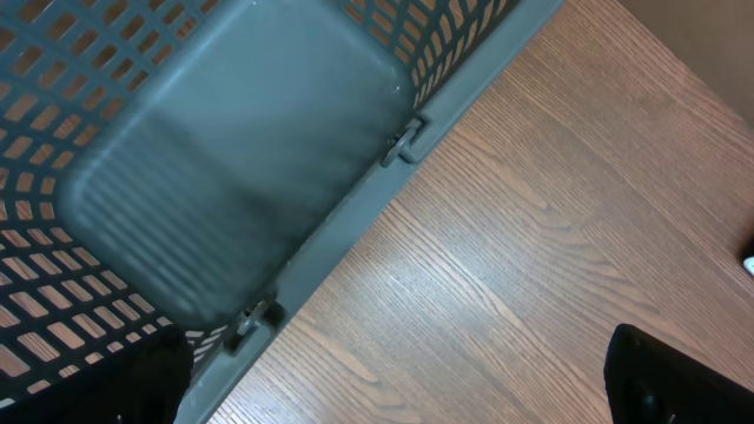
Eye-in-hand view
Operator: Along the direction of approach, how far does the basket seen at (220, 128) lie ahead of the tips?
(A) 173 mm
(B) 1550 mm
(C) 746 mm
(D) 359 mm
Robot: D
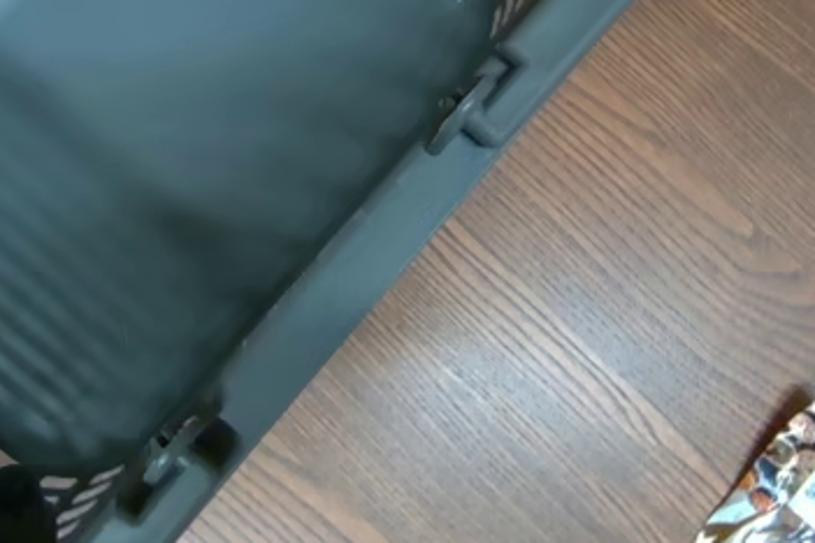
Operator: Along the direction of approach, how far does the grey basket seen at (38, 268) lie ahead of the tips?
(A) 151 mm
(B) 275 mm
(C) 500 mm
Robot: B
